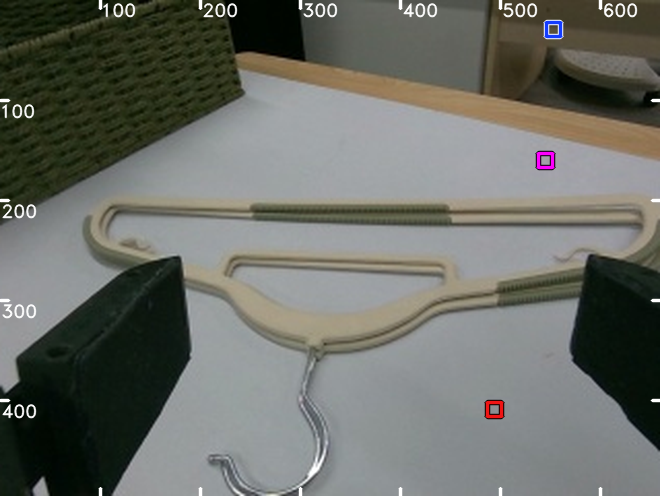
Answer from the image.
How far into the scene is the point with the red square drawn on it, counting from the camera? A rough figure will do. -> Roughly 21cm.
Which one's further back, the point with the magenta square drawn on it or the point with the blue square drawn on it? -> The point with the blue square drawn on it.
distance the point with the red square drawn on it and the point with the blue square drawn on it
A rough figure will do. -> Roughly 139cm.
